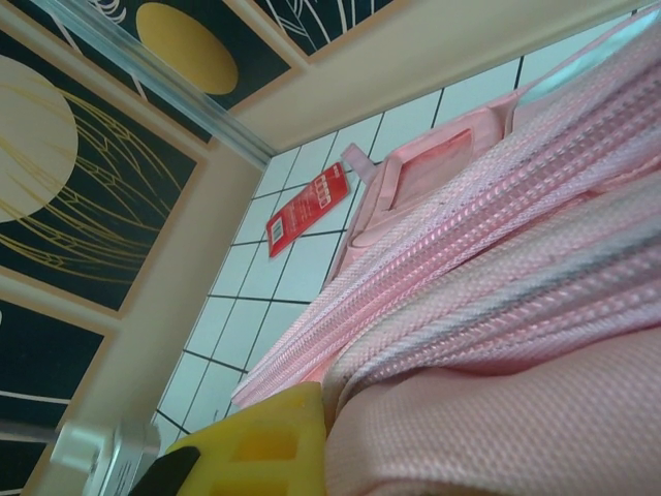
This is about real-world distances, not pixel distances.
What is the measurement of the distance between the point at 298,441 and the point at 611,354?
54 millimetres

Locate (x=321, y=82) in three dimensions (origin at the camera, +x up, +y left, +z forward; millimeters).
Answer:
(262, 13, 628)

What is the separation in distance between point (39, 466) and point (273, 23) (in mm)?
717

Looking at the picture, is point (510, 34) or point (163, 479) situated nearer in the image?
point (163, 479)

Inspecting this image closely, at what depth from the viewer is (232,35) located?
1.977 feet

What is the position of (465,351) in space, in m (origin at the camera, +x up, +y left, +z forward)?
(-0.021, -0.028, 0.085)

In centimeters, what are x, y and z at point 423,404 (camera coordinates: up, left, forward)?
(-2.7, -1.7, 7.3)

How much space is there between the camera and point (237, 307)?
62.5 cm

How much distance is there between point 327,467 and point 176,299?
2.330ft

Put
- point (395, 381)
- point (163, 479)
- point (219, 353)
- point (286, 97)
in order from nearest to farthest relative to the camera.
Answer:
point (163, 479) → point (395, 381) → point (219, 353) → point (286, 97)

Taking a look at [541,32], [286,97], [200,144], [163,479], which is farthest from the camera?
[200,144]

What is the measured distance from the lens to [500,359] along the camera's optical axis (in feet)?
0.270

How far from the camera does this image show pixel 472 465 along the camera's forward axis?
0.200 ft

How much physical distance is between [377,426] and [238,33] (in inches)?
25.53

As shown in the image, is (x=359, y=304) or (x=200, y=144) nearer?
(x=359, y=304)

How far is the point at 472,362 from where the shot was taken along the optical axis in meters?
0.085

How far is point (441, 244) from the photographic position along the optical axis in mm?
87

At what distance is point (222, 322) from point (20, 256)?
12.14 inches

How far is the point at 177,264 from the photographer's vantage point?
73.1 cm

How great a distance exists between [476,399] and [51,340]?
0.709 m

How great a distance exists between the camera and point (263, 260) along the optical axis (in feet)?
2.077

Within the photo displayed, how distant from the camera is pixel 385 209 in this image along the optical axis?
342mm

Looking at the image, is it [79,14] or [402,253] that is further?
[79,14]
